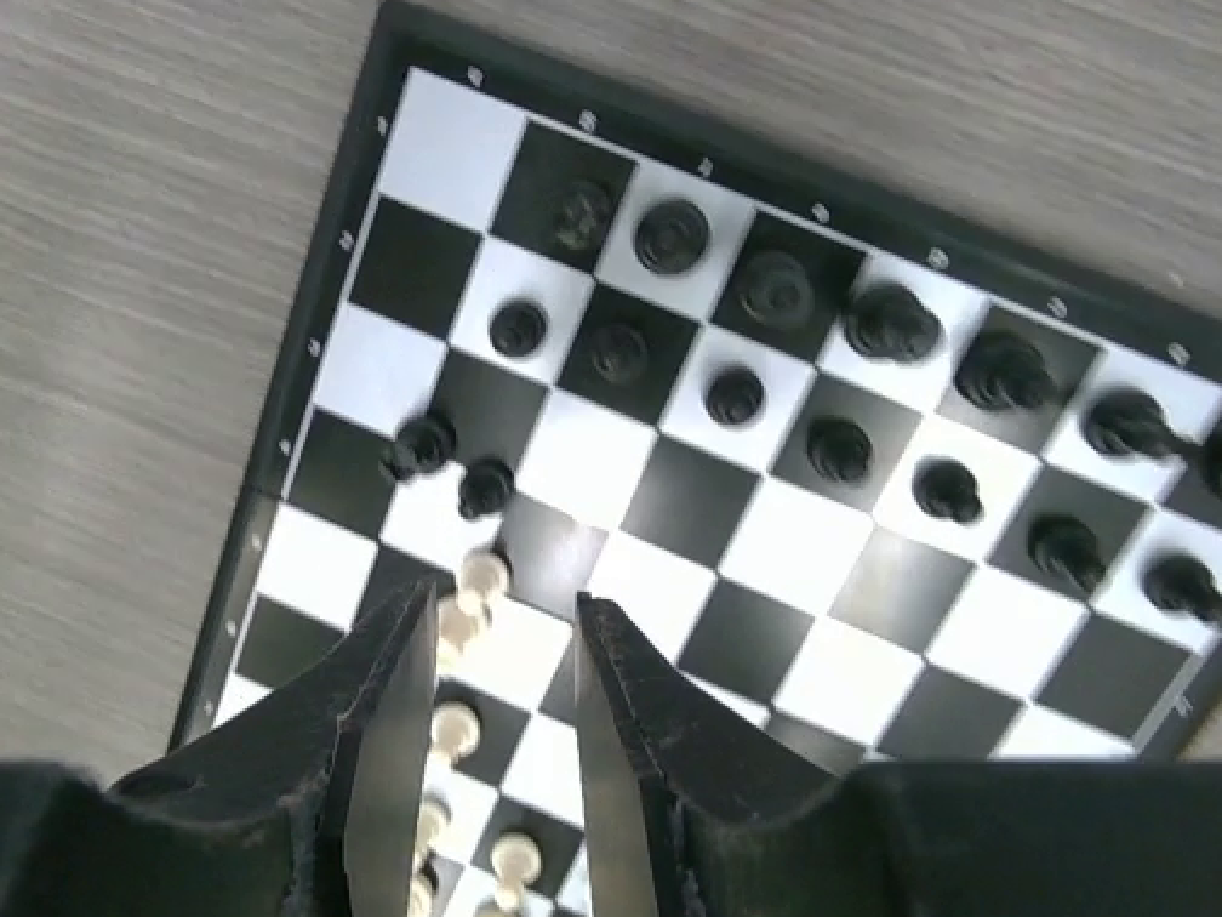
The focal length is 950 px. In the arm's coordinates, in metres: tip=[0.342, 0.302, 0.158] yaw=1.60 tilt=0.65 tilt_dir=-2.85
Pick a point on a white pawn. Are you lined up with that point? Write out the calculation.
White pawn: at (517, 855)
Where the gripper would land, going straight down: (591, 460)
Offset right in the picture ≈ -0.020 m
Offset up in the picture ≈ -0.128 m
Picture right, in the arm's axes = (cos(yaw), sin(yaw)) = (cos(1.60), sin(1.60)) = (-0.029, 1.000)
Picture up, in the arm's axes = (-sin(yaw), cos(yaw)) = (-1.000, -0.029)
Move = offset right × picture right + offset up × picture up = -0.020 × (-0.029, 1.000) + (-0.128) × (-1.000, -0.029) = (0.129, -0.016) m
Goal = tip + move = (0.342, 0.302) + (0.129, -0.016) = (0.471, 0.286) m
Length of the move = √(0.129² + (-0.016)²) = 0.130 m
Lined up (within 0.02 m)? 0.130 ≥ 0.02, so no
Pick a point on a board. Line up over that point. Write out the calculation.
Board: at (866, 624)
Where the gripper would land, going straight down: (591, 460)
Offset right in the picture ≈ 0.079 m
Offset up in the picture ≈ -0.043 m
Picture right, in the arm's axes = (cos(yaw), sin(yaw)) = (cos(1.60), sin(1.60)) = (-0.029, 1.000)
Picture up, in the arm's axes = (-sin(yaw), cos(yaw)) = (-1.000, -0.029)
Move = offset right × picture right + offset up × picture up = 0.079 × (-0.029, 1.000) + (-0.043) × (-1.000, -0.029) = (0.041, 0.080) m
Goal = tip + move = (0.342, 0.302) + (0.041, 0.080) = (0.383, 0.382) m
Length of the move = √(0.041² + 0.080²) = 0.090 m
Already lined up (within 0.02 m)? 0.090 ≥ 0.02, so no
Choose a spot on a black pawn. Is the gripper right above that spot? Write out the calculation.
Black pawn: at (672, 229)
Where the gripper would land, going straight down: (591, 460)
Offset right in the picture ≈ 0.020 m
Offset up in the picture ≈ 0.062 m
Picture right, in the arm's axes = (cos(yaw), sin(yaw)) = (cos(1.60), sin(1.60)) = (-0.029, 1.000)
Picture up, in the arm's axes = (-sin(yaw), cos(yaw)) = (-1.000, -0.029)
Move = offset right × picture right + offset up × picture up = 0.020 × (-0.029, 1.000) + 0.062 × (-1.000, -0.029) = (-0.063, 0.018) m
Goal = tip + move = (0.342, 0.302) + (-0.063, 0.018) = (0.279, 0.320) m
Length of the move = √((-0.063)² + 0.018²) = 0.066 m
Lined up (within 0.02 m)? 0.066 ≥ 0.02, so no
